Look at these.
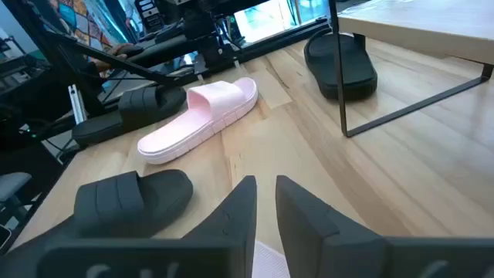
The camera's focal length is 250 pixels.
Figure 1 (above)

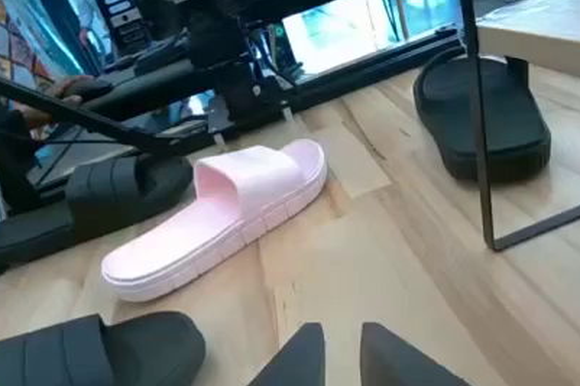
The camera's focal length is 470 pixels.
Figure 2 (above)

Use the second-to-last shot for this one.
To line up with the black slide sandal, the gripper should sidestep left.
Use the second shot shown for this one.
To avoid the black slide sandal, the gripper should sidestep right.
